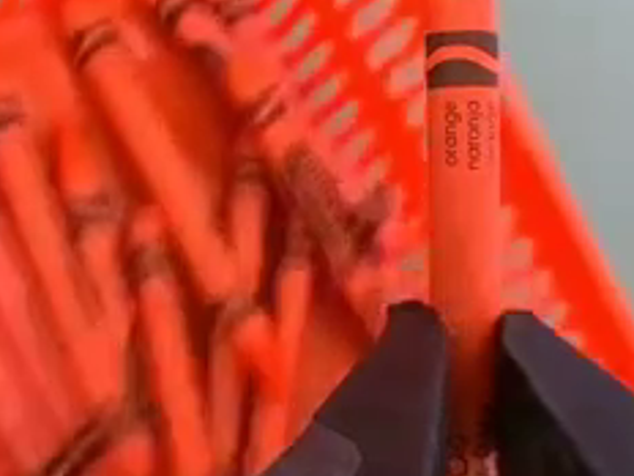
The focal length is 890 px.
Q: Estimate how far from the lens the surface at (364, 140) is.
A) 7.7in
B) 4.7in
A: A
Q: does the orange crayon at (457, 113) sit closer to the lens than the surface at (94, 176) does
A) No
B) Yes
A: B
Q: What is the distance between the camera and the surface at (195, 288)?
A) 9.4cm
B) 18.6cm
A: B
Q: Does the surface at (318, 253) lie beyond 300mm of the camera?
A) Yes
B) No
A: B
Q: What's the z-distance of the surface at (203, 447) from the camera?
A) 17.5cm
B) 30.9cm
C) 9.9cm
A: A
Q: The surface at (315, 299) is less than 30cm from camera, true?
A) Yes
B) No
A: A
